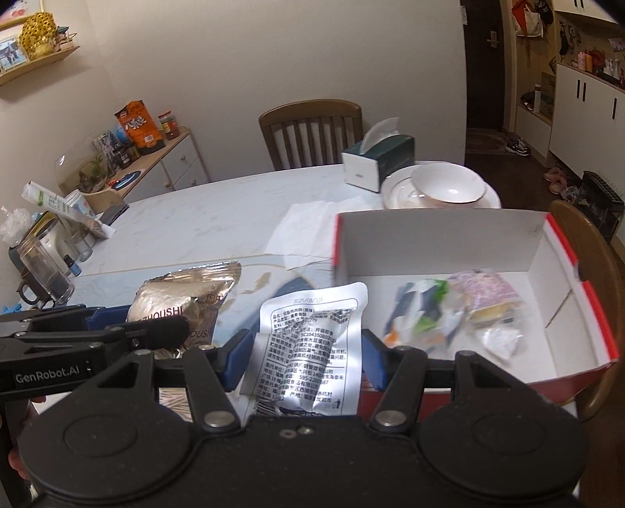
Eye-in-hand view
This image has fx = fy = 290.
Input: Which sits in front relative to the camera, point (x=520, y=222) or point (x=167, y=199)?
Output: point (x=520, y=222)
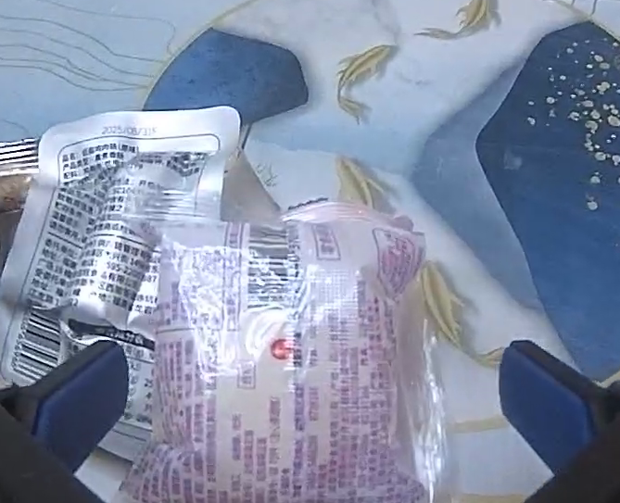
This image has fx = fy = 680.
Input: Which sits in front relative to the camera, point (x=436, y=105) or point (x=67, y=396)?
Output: point (x=67, y=396)
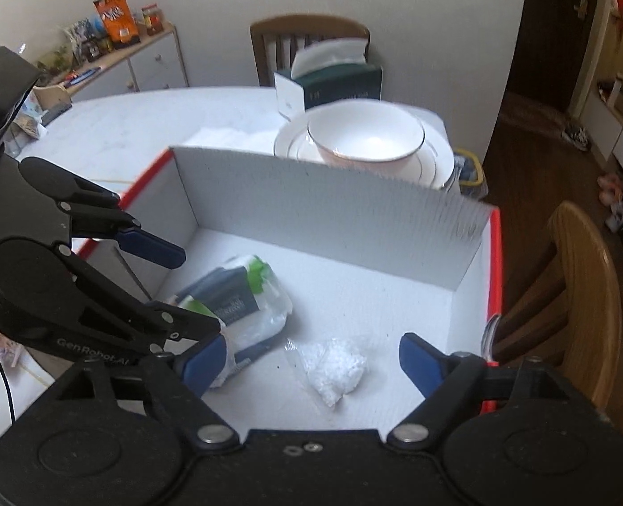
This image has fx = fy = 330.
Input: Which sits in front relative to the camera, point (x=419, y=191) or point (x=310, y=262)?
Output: point (x=419, y=191)
